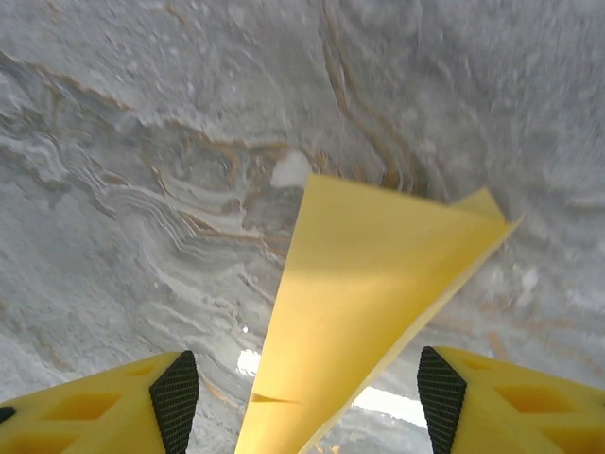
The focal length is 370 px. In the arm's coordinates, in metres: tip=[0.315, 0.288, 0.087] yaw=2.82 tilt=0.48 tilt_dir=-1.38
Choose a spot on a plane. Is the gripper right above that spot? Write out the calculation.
Plane: at (359, 284)
Where the gripper would land: (345, 305)
Gap right in the picture ≈ 0.006 m
Gap up in the picture ≈ 0.009 m
Picture right, in the arm's axes = (cos(yaw), sin(yaw)) = (cos(2.82), sin(2.82)) = (-0.949, 0.316)
Picture up, in the arm's axes = (-sin(yaw), cos(yaw)) = (-0.316, -0.949)
Move = gap right × picture right + gap up × picture up = 0.006 × (-0.949, 0.316) + 0.009 × (-0.316, -0.949) = (-0.009, -0.007) m
Goal = tip + move = (0.315, 0.288) + (-0.009, -0.007) = (0.306, 0.281) m
Distance to move = √((-0.009)² + (-0.007)²) = 0.011 m
Lined up (within 0.02 m)? 0.011 < 0.02, so yes
